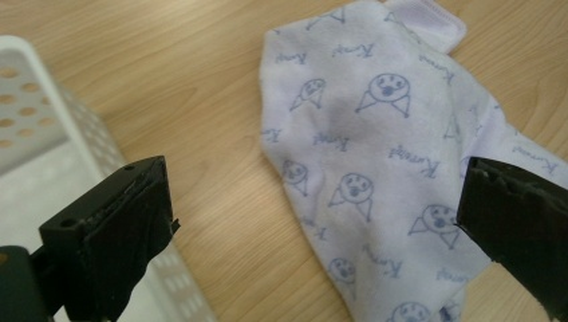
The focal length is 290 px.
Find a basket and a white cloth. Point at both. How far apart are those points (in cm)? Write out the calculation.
Basket: at (59, 153), depth ≈ 22.2 cm
White cloth: at (381, 117), depth ≈ 16.3 cm
Gap in the image plane ≈ 22.8 cm
Depth gap = 22.2 - 16.3 = 5.9 cm
Distance = √(gap in the image plane² + depth gap²) = √(22.8² + 5.9²) = 23.6 cm
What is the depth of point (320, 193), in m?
0.191
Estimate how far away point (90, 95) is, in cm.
23.8
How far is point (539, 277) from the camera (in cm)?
6.7
